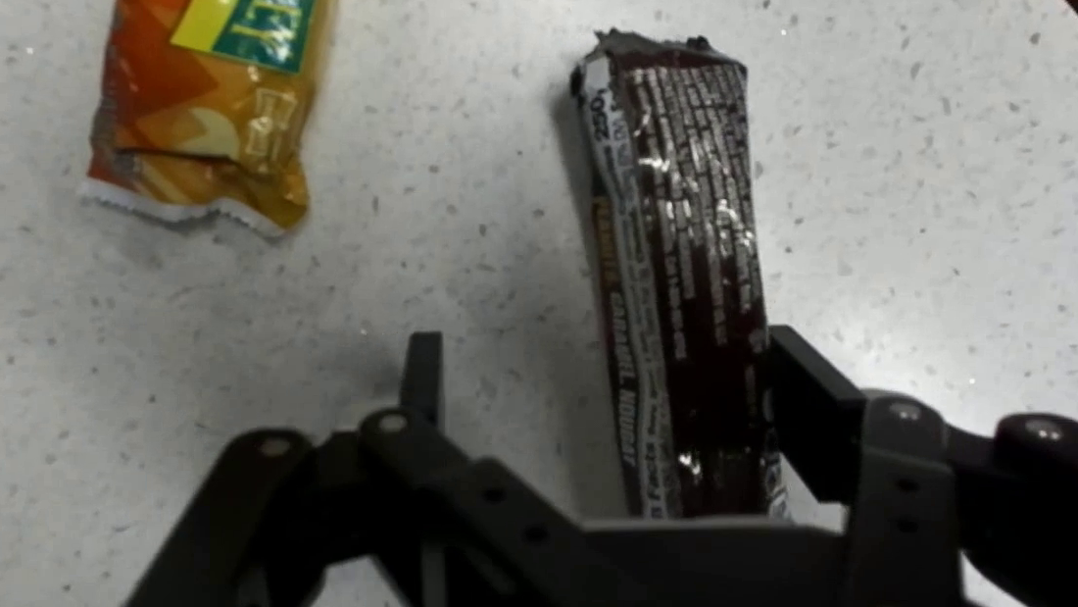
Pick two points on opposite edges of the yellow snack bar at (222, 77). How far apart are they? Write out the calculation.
Real size ≈ 4.1 cm
Edges: (104, 62), (315, 89)
Size in pixels = √((315 − 104)² + (89 − 62)²) = 213 px
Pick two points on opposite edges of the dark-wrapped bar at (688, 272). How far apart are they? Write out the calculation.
Real size ≈ 3.4 cm
Edges: (597, 280), (759, 266)
Size in pixels = √((759 − 597)² + (280 − 266)²) = 163 px
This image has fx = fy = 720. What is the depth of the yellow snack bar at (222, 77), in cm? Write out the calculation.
Distance = focal length × real size / size in pixels = 720 × 4.1 / 213 = 13.9 cm
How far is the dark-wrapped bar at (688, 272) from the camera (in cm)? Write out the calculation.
Distance = focal length × real size / size in pixels = 720 × 3.4 / 163 = 15.0 cm
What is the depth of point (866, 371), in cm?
16.9
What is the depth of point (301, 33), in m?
0.143
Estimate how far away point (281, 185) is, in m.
0.157
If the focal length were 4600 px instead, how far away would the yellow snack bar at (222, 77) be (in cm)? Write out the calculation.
Distance = focal length × real size / size in pixels = 4600 × 4.1 / 213 = 88.5 cm
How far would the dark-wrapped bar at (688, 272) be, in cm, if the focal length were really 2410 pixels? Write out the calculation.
Distance = focal length × real size / size in pixels = 2410 × 3.4 / 163 = 50.3 cm
